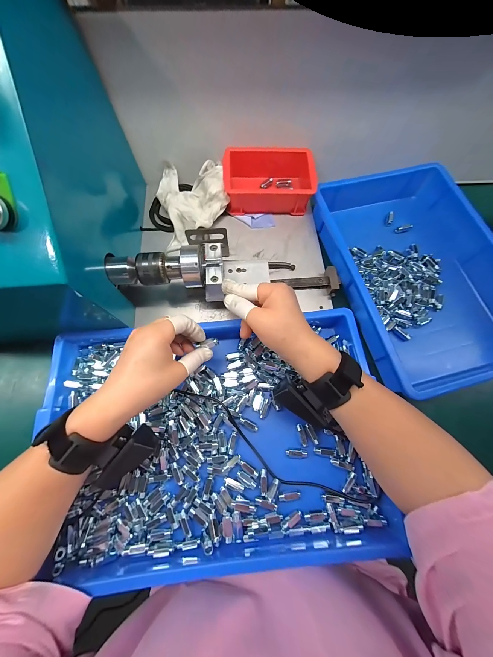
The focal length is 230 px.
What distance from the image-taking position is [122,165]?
0.40 metres

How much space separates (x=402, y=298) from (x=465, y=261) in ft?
0.49

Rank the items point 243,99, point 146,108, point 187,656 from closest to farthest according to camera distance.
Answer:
point 187,656, point 146,108, point 243,99

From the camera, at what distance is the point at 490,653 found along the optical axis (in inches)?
6.22

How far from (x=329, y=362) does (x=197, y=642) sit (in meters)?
0.29

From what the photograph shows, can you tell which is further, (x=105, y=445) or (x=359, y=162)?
(x=359, y=162)

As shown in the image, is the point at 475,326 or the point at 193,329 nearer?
the point at 193,329

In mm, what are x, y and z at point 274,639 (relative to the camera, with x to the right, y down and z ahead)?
(26, 289, 217)

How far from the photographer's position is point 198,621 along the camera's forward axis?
22.8 cm

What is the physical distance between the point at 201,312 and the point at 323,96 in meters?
0.61

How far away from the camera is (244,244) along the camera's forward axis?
15.90 inches

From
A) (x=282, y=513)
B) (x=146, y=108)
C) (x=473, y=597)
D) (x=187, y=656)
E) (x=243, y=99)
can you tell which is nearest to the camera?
(x=473, y=597)

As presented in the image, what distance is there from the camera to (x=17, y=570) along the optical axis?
215 mm

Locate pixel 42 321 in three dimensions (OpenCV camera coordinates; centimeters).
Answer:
(-32.1, -1.0, 36.8)

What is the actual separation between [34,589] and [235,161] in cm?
59.0

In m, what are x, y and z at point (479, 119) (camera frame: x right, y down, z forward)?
(0.415, -0.373, 0.417)

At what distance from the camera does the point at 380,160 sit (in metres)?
0.55

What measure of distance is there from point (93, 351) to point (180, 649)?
331 mm

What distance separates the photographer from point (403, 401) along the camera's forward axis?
249mm

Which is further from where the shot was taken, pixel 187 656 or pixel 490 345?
pixel 490 345

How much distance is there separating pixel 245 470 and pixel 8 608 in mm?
230

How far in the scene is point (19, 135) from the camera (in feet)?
0.61

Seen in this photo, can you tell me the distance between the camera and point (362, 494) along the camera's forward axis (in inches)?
11.79
